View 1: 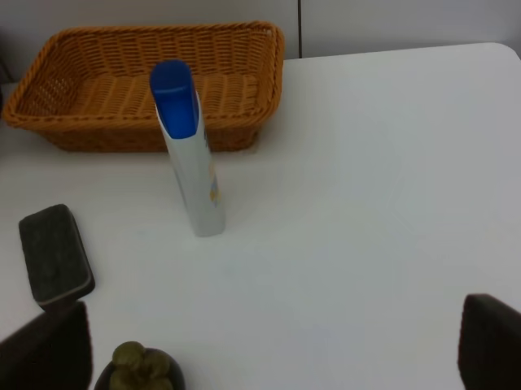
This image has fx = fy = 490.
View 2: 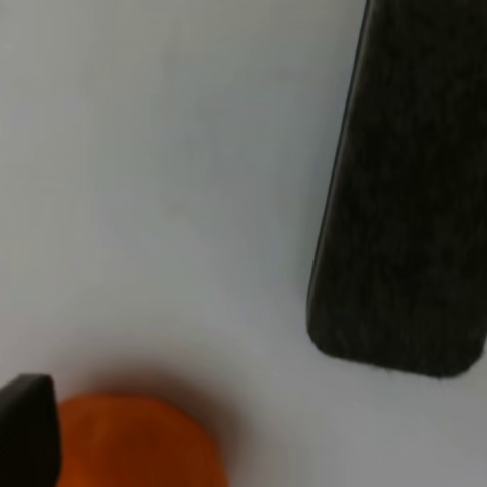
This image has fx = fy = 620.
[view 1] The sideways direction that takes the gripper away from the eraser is right.
